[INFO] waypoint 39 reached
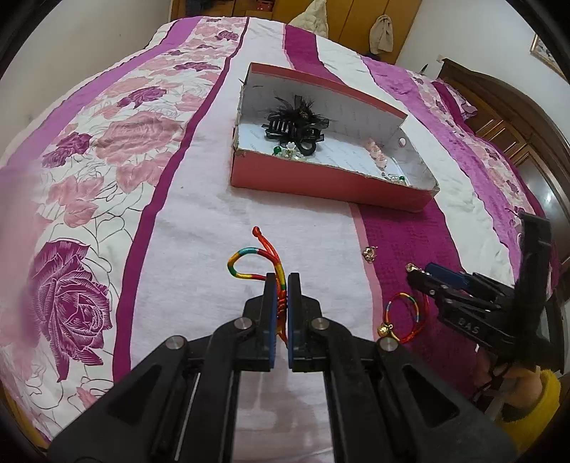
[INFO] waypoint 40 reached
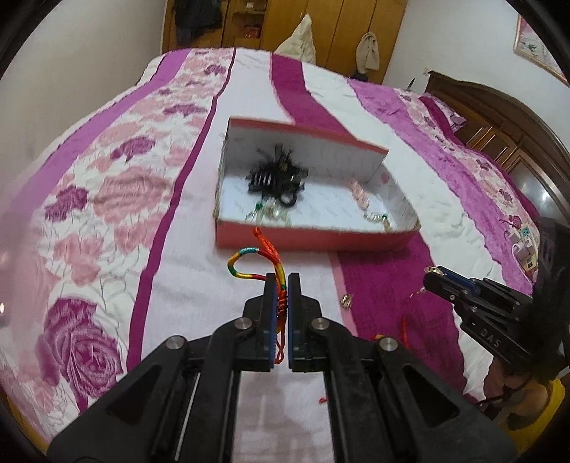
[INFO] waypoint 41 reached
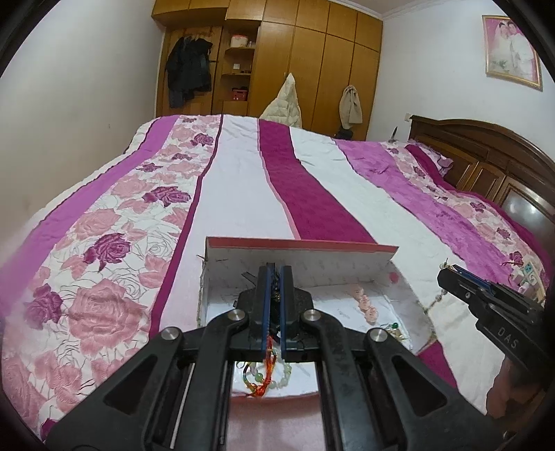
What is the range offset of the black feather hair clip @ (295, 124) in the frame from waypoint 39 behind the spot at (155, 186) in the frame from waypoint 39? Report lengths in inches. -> Approx. 2.7 inches.
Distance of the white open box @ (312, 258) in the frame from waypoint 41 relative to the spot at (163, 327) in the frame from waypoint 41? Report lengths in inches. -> Approx. 8.1 inches.
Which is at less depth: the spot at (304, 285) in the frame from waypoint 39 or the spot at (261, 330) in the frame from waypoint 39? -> The spot at (261, 330) in the frame from waypoint 39.
